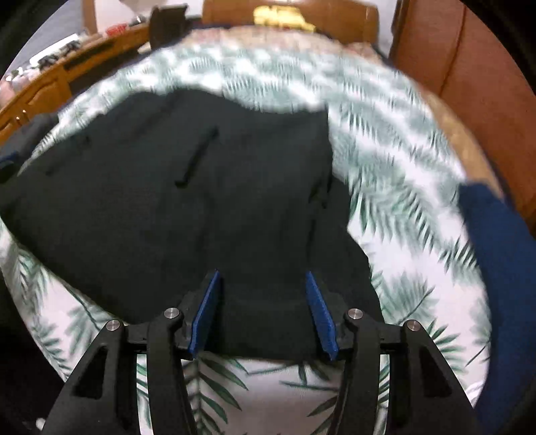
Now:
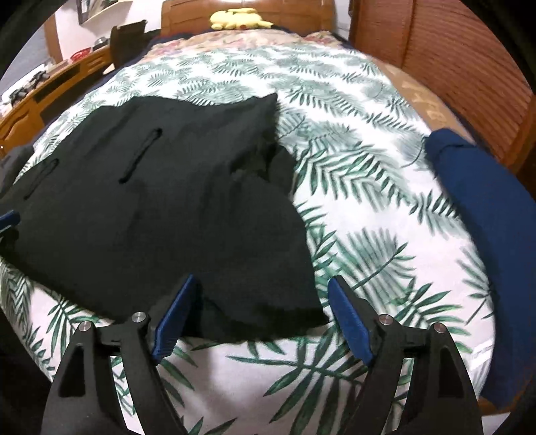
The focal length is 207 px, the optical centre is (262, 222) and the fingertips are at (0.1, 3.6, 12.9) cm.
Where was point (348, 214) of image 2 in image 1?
[393, 255]
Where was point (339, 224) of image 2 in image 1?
[386, 264]
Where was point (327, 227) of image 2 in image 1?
[375, 266]
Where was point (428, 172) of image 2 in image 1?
[459, 217]
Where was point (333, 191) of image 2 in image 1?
[380, 227]
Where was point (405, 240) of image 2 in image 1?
[434, 283]
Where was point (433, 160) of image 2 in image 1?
[465, 207]
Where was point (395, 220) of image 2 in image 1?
[428, 263]
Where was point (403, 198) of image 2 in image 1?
[436, 242]
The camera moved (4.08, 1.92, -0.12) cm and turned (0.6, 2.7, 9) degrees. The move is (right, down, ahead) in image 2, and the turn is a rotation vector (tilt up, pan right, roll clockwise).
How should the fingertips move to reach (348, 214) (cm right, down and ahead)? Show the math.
Match in image 1: (393, 255)
Lens distortion: too large to triangulate
Estimated depth ~ 16.4 cm
Right of the camera ~ 7.3 cm
Down from the camera ~ -0.6 cm
From the fingertips = (right, down, depth) - fingertips = (7.3, -0.6, 16.4) - (0.1, 3.6, 12.9) = (7.2, -4.2, 3.5) cm
Between the fingers? no
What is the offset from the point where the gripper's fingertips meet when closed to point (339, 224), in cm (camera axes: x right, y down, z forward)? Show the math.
Match in image 1: (386, 264)
Lens distortion: too large to triangulate
Estimated depth ~ 15.7 cm
Right of the camera ~ 6.2 cm
Down from the camera ~ 0.2 cm
From the fingertips = (right, down, depth) - fingertips = (6.2, 0.2, 15.7) - (0.1, 3.6, 12.9) = (6.1, -3.4, 2.8) cm
Between the fingers? no
